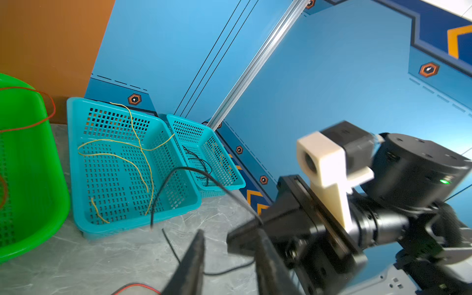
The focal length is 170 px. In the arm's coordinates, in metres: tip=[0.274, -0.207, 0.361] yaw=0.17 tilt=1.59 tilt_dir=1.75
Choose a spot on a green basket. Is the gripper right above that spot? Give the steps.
Green basket: pixel (35, 210)
Where the gripper would land: below the picture
Gap right in the picture ≈ -0.182 m
Gap up in the picture ≈ 0.144 m
Picture right, in the arm's axes = (cos(yaw), sin(yaw)) = (cos(0.17), sin(0.17)) = (0.986, 0.169)
Picture up, in the arm's axes = (-sin(yaw), cos(yaw)) = (-0.169, 0.986)
Move = gap right × picture right + gap up × picture up = -0.182 × (0.986, 0.169) + 0.144 × (-0.169, 0.986) = (-0.204, 0.111) m
Goal = tip + move = (0.274, -0.207) + (-0.204, 0.111) = (0.070, -0.096) m
Distance to move = √((-0.204)² + 0.111²) = 0.232 m
Lined up (within 0.02 m)? 0.232 ≥ 0.02, so no
